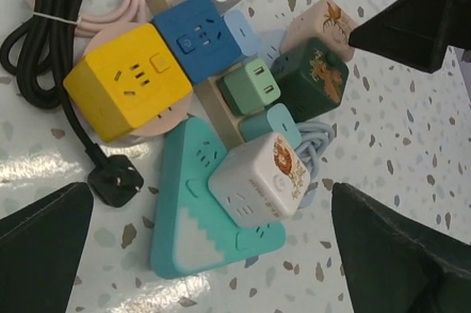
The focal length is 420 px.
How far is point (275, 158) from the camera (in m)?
0.332
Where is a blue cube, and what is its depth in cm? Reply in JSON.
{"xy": [197, 45], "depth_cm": 31.7}
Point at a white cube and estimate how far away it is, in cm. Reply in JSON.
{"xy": [258, 173], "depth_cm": 31.5}
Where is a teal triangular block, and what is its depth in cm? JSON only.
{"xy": [189, 220], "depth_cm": 32.8}
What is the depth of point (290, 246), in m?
0.438
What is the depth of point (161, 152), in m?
0.378
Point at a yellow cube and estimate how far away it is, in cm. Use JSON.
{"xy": [125, 82], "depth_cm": 27.7}
